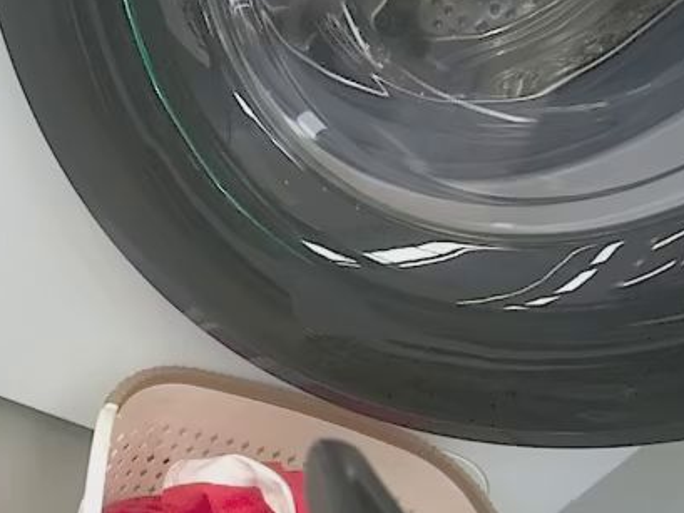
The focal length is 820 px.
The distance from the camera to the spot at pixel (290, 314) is 44.4 cm.
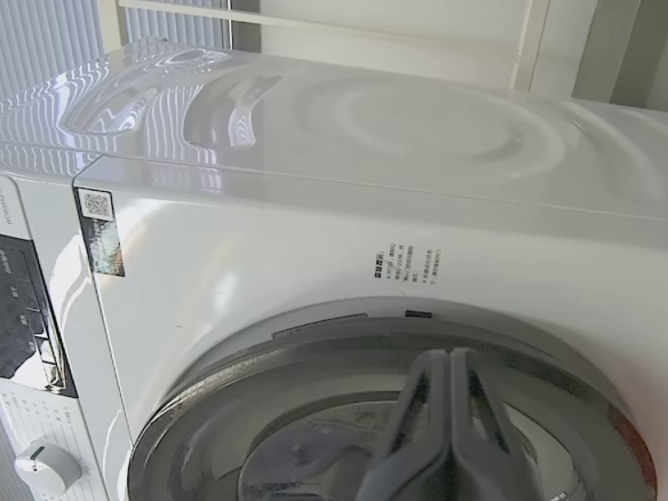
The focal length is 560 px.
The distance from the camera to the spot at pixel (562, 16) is 112.5 cm.
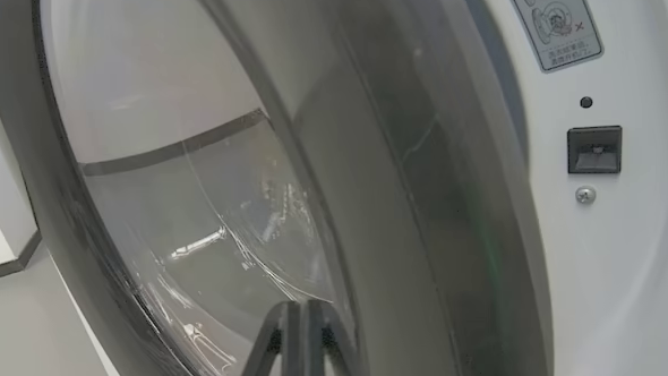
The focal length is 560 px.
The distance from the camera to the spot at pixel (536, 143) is 27.8 cm.
